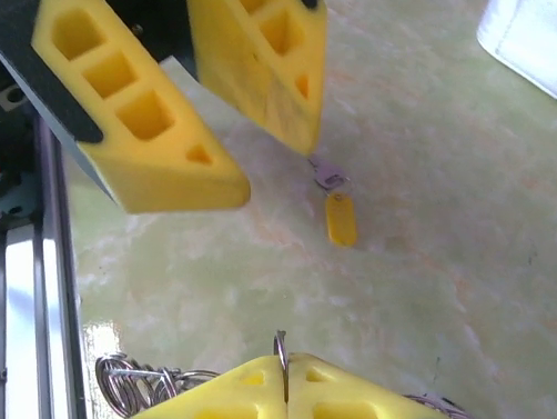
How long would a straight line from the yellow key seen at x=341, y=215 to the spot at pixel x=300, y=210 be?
1.3 inches
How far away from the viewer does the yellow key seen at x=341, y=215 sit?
13.8 inches
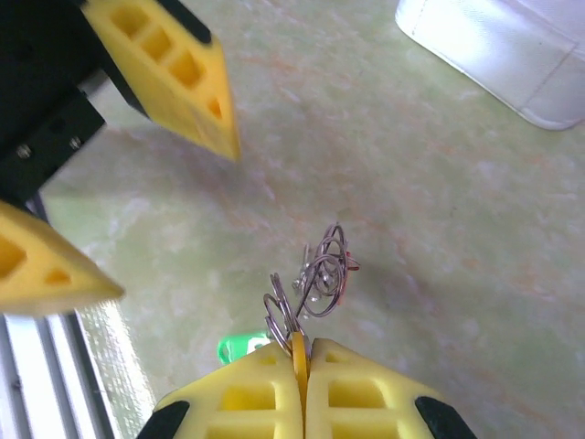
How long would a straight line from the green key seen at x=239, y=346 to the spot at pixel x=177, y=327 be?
2.1 inches
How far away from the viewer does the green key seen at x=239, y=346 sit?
11.1 inches
